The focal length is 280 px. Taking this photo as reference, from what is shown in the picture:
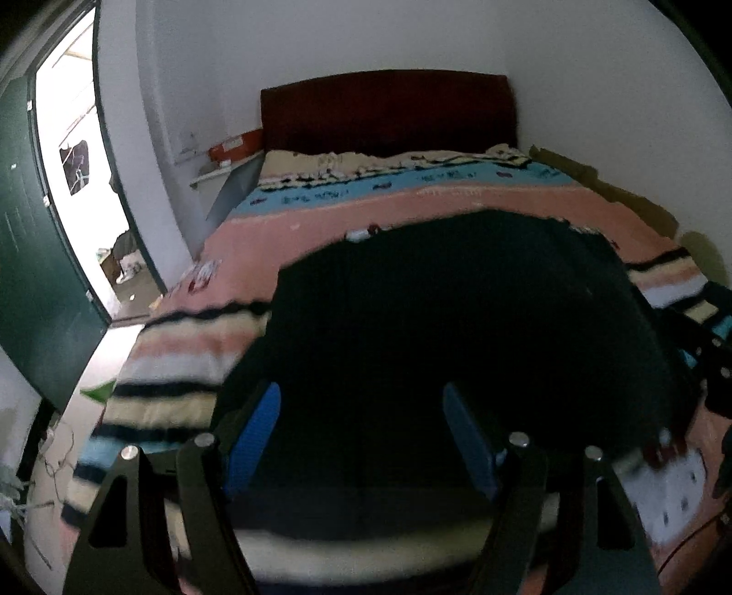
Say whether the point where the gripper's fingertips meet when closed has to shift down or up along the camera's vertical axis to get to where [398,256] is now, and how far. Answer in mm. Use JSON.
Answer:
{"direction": "up", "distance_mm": 80}

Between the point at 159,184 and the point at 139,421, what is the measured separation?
107.5 cm

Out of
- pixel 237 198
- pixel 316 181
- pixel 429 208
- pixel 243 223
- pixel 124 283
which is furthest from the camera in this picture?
pixel 124 283

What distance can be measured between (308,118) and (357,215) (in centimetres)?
96.2

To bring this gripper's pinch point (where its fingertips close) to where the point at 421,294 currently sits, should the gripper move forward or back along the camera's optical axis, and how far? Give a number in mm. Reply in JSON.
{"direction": "forward", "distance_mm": 76}

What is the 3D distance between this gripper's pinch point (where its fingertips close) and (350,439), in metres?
0.05

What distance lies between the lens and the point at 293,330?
236 millimetres

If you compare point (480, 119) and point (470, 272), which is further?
point (480, 119)

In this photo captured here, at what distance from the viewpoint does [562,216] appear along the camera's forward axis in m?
0.69

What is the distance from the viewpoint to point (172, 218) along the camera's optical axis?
100.6 centimetres

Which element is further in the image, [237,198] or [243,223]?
[237,198]

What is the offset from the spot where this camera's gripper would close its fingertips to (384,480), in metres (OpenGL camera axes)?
(0.012, -0.060, -0.003)

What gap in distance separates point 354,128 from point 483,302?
1488 millimetres

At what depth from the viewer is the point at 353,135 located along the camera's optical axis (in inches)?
52.36

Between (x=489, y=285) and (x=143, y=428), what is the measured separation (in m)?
0.47

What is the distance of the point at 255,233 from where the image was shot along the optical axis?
78.1cm

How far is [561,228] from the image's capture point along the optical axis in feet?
0.86

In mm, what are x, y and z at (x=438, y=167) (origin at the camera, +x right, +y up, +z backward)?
(341, 630, -1122)

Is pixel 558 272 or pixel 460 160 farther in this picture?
pixel 460 160

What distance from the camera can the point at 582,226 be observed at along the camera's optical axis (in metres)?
0.64

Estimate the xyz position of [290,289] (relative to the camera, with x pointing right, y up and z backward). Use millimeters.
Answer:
(-75, 20, -284)

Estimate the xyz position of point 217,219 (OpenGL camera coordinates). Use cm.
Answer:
(-77.7, 47.3, -130.8)

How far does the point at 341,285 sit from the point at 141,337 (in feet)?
1.61

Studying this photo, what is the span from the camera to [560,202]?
77.4cm

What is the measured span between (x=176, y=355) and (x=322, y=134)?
1389 mm

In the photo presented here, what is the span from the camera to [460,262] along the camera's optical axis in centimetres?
22.0

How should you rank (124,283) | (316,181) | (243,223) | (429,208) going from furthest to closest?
(124,283) > (316,181) > (243,223) > (429,208)
